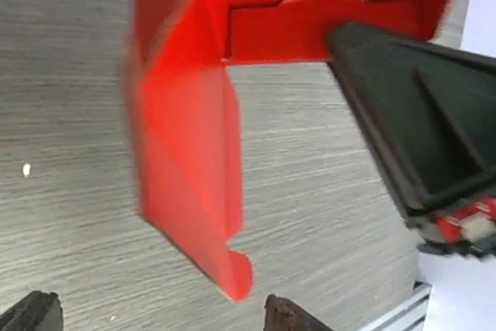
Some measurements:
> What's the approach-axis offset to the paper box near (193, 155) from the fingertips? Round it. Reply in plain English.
The approach depth from the fingertips to the paper box near (193, 155) is about 3 cm.
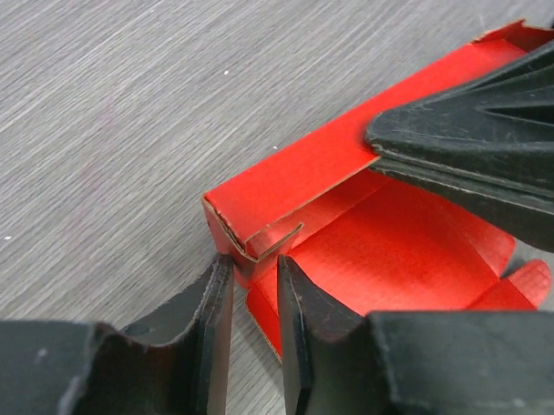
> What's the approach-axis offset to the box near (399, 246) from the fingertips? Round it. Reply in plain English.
The approach depth from the fingertips to the box near (399, 246) is about 3 cm.
